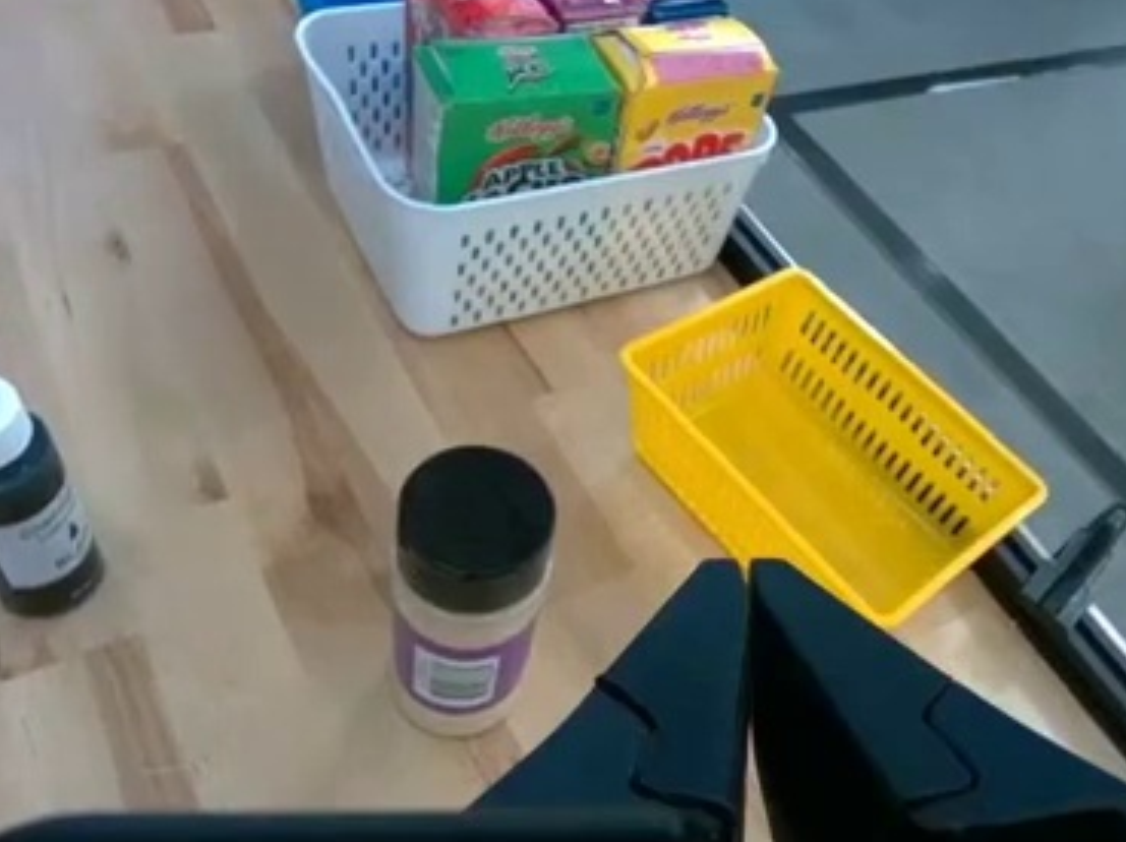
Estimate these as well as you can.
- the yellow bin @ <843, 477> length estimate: 6 in
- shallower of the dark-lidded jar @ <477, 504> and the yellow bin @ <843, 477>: the dark-lidded jar
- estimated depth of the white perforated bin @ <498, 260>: 17 in
